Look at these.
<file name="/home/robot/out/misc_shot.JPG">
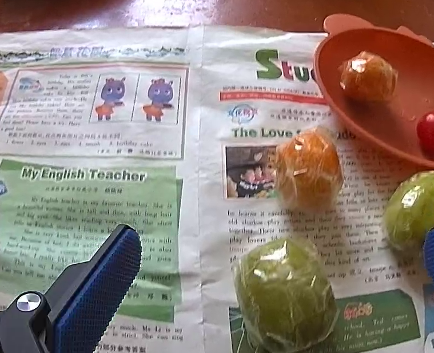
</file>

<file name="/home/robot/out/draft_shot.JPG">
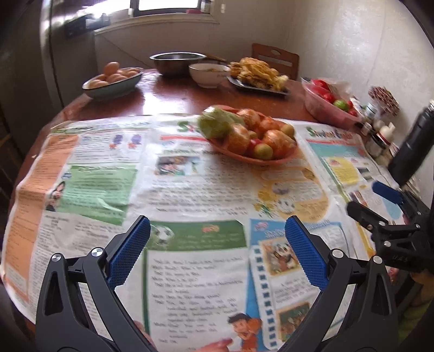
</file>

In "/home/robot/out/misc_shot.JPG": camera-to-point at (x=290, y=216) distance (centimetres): 19.9
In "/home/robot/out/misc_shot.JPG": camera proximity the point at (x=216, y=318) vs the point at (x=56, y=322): point at (x=56, y=322)
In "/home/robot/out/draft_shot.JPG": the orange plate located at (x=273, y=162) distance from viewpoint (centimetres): 21.0
